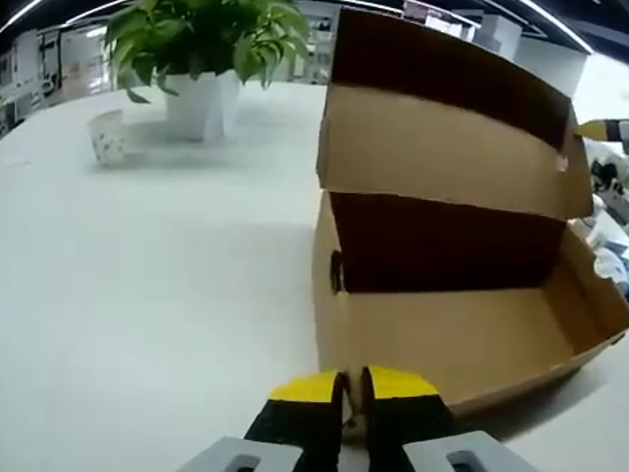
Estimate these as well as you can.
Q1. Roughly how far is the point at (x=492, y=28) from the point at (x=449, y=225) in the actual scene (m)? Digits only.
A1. 6.90

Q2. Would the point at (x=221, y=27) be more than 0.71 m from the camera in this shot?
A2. no

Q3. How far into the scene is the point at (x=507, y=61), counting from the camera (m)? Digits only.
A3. 0.19

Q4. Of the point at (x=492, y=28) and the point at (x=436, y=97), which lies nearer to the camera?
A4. point at (x=436, y=97)

